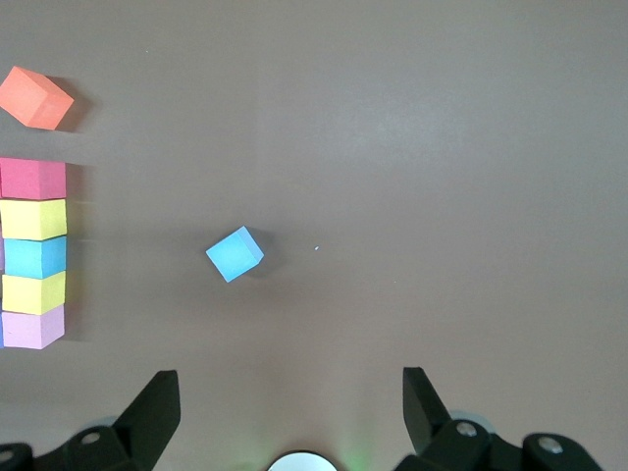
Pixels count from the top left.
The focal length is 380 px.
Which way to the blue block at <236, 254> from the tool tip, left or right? Going by the photo, left.
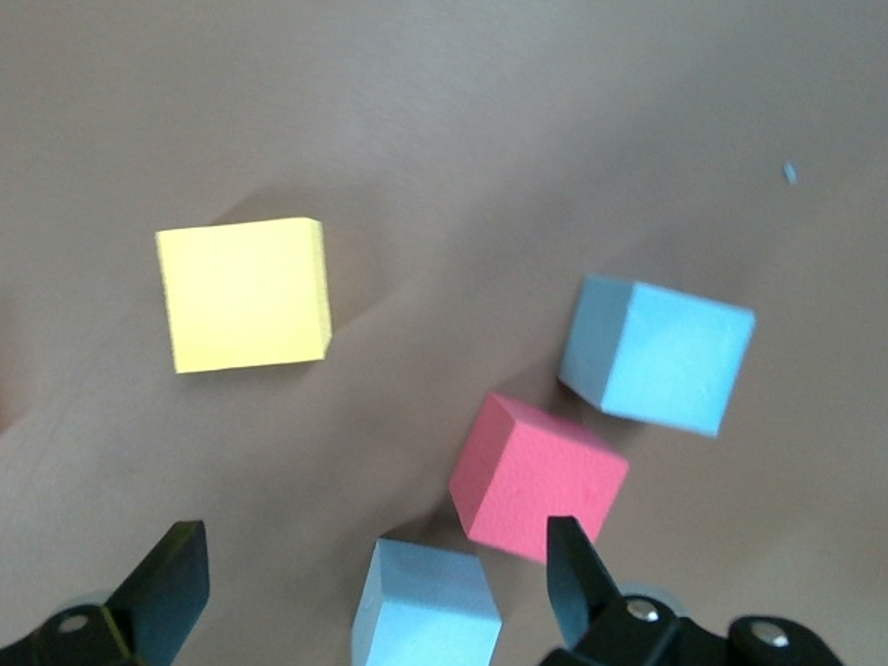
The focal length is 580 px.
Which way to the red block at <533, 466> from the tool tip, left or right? Going by the photo, right.
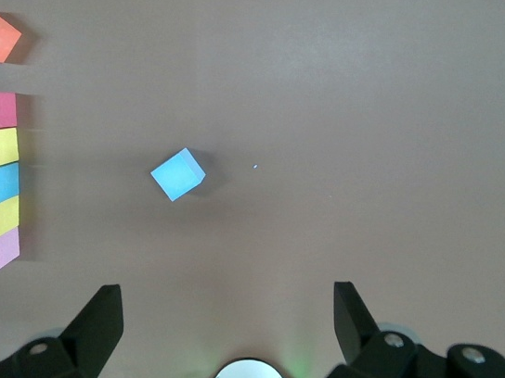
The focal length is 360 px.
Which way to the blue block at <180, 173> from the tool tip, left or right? Going by the photo, left.
